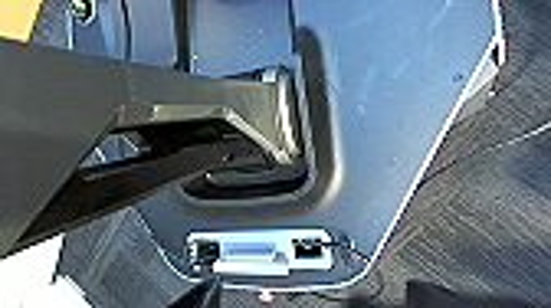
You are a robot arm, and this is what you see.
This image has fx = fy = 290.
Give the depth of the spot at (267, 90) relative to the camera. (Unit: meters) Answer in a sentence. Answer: From the viewpoint of this photo, the spot at (267, 90) is 0.310 m away.
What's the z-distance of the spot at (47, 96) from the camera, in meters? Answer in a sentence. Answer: From where the picture was taken, the spot at (47, 96) is about 0.110 m away.
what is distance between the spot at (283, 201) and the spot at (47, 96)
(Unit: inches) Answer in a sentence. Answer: The actual distance between the spot at (283, 201) and the spot at (47, 96) is close to 12.7 in.
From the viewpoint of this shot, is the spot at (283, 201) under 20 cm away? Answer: no
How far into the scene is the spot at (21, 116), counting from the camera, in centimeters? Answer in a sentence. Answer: Seen from the camera, the spot at (21, 116) lies at a depth of 10.2 cm.
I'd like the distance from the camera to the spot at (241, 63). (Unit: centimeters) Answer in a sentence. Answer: The range from the camera to the spot at (241, 63) is 44.9 cm.
